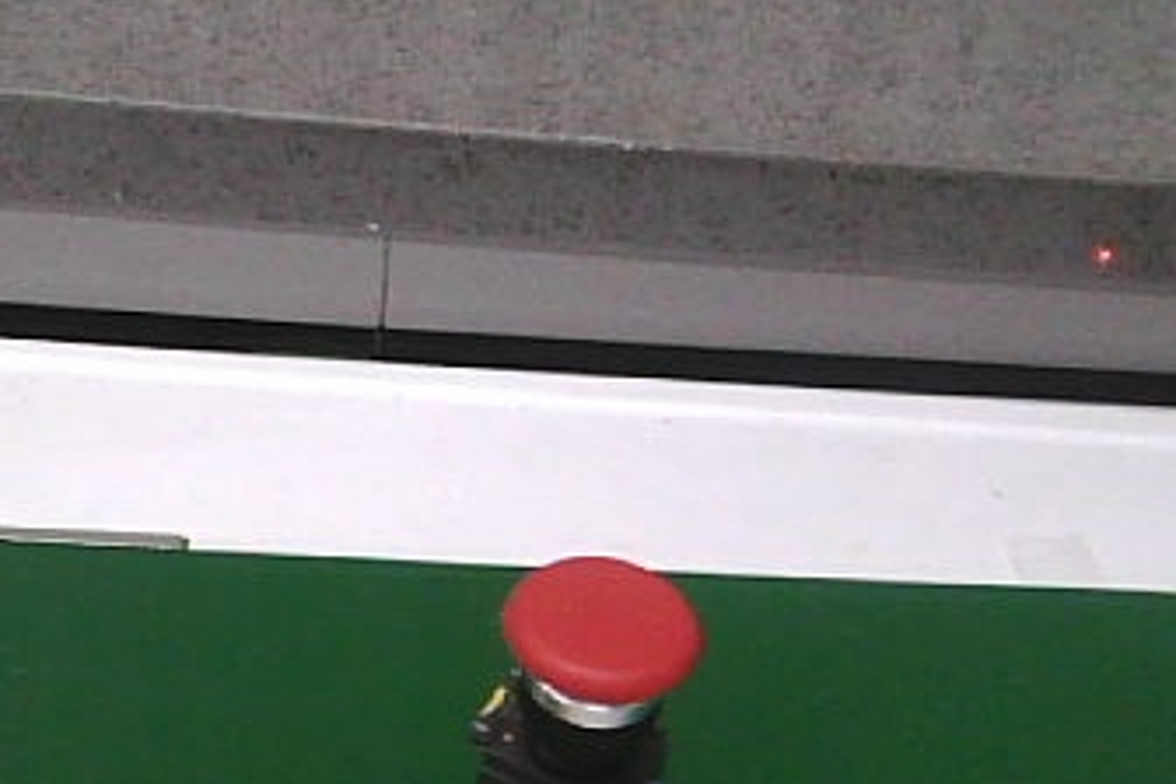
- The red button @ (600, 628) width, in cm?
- I'd say 3.8 cm.
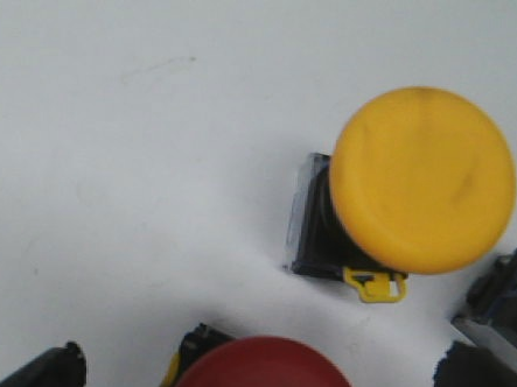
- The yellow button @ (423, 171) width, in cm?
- I'd say 3.8 cm.
